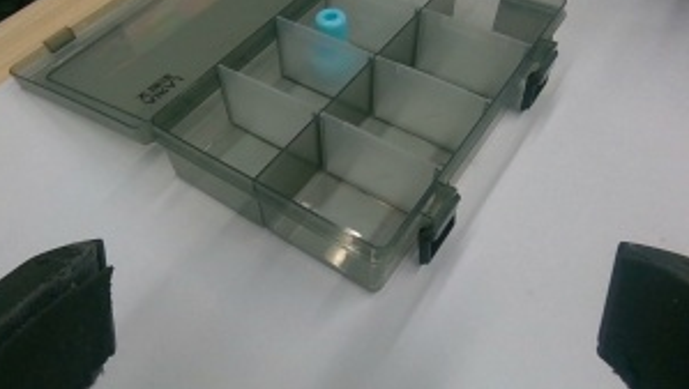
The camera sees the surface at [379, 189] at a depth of 10 inches.
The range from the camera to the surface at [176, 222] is 10 inches.
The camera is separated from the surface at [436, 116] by 10 inches.
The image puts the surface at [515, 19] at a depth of 12 inches.
